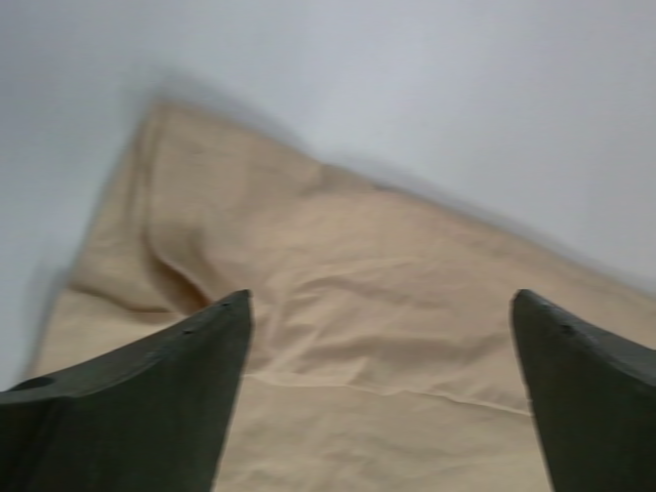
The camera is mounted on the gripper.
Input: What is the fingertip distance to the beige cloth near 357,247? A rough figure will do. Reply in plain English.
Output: Measured from the fingertips, the beige cloth near 357,247 is 136 mm away.
